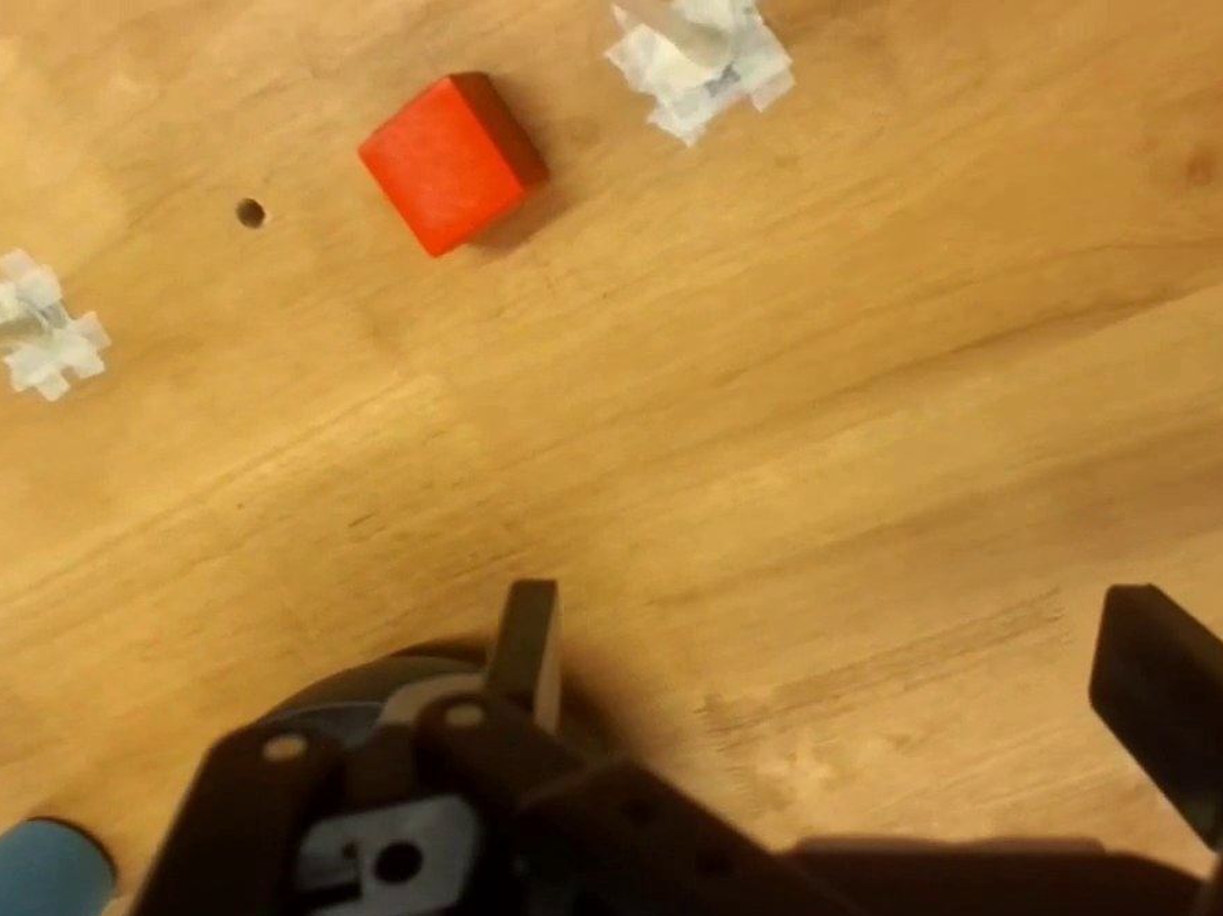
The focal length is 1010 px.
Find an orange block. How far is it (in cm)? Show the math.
Pixel: (449, 156)
Edge pixels: (393, 202), (512, 119)
Size in the image = sqrt((512 - 393)**2 + (202 - 119)**2) = 145 px
Real size ~ 4.2 cm
Distance = focal length * real size / size in the image = 1010 * 4.2 / 145 = 29.3 cm
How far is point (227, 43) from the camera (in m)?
0.309
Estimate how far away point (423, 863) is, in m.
0.115
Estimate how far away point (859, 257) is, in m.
0.302
